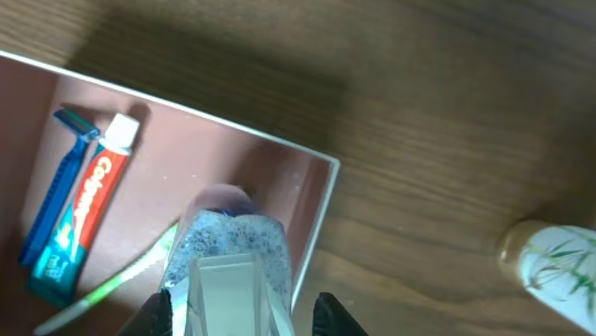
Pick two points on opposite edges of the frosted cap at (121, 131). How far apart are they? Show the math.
True size ≈ 2.2 cm
Edges: (114, 148), (128, 116)
Size in pixels = sqrt((128 - 114)^2 + (148 - 116)^2) = 35 px
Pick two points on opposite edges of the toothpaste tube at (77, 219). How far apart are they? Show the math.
True size ≈ 14.3 cm
Edges: (47, 300), (118, 114)
Size in pixels = sqrt((118 - 47)^2 + (300 - 114)^2) = 199 px
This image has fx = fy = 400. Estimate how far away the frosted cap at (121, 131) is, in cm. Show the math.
Distance from the camera = focal length * true size / size in pixels = 400 * 2.2 / 35 = 25.1 cm
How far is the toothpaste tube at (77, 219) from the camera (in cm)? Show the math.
Distance from the camera = focal length * true size / size in pixels = 400 * 14.3 / 199 = 28.7 cm
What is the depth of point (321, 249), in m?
0.280
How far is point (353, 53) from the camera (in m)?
0.267
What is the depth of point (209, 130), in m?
0.274
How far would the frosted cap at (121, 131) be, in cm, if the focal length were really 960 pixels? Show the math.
Distance from the camera = focal length * true size / size in pixels = 960 * 2.2 / 35 = 60.3 cm
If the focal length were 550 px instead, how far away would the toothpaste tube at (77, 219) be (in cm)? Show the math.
Distance from the camera = focal length * true size / size in pixels = 550 * 14.3 / 199 = 39.5 cm
